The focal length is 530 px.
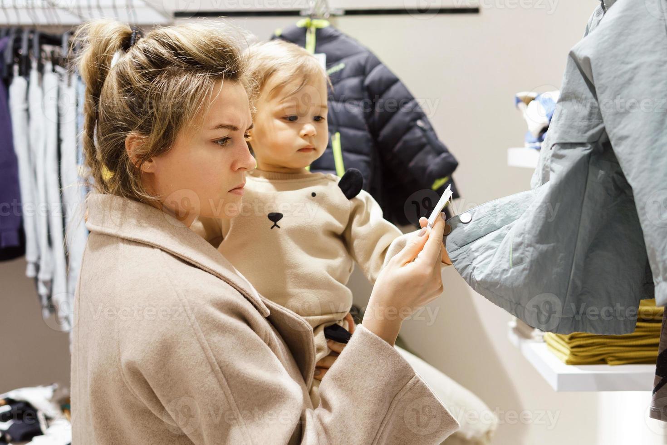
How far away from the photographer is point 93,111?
0.87 metres

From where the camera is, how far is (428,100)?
2.02 m

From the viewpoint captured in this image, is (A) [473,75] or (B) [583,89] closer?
(B) [583,89]

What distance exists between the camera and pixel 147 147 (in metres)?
0.80

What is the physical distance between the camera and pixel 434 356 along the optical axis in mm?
2100

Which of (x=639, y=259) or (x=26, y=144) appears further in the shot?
(x=26, y=144)

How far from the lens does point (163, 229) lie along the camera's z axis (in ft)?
2.65

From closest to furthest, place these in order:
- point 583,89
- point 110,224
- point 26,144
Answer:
1. point 583,89
2. point 110,224
3. point 26,144

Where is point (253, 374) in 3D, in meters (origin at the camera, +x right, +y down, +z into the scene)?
(-0.11, 0.20, 0.71)

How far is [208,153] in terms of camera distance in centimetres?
82

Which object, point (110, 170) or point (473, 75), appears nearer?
point (110, 170)

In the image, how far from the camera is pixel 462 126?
79.6 inches

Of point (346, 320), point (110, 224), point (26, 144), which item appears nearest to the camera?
point (110, 224)

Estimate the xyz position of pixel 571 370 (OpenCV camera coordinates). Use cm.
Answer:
(51, 31, 112)

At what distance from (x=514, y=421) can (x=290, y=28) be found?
172 centimetres

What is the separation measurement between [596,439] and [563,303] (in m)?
1.42

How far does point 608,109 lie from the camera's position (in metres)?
0.63

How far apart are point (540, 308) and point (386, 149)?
113 cm

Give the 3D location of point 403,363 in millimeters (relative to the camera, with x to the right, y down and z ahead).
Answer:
(102, 206, 771)

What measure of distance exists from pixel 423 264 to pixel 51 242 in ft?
4.97

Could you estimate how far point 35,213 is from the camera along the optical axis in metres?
1.80

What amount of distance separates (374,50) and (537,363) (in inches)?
51.3
